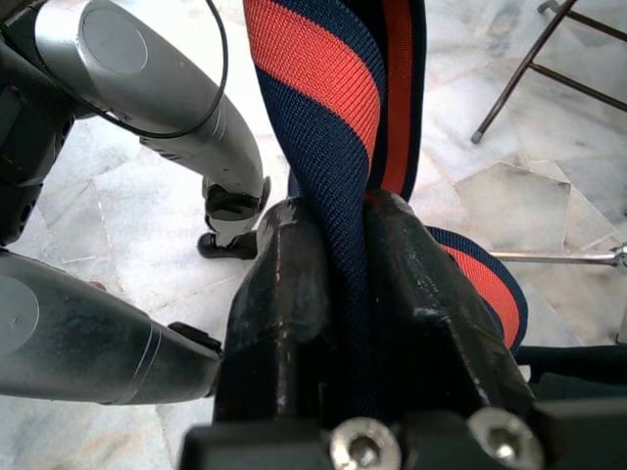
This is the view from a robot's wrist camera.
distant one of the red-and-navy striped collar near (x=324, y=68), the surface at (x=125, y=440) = The surface at (x=125, y=440)
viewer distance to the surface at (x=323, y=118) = 7 cm
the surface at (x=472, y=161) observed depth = 108 cm
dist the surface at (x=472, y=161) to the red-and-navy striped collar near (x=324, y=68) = 111 cm
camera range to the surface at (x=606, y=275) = 100 cm
